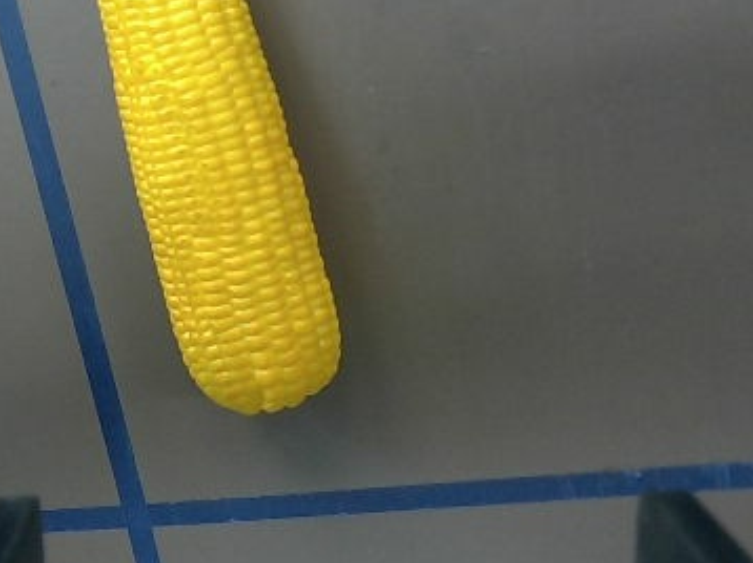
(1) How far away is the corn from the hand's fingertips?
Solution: 13.2 centimetres
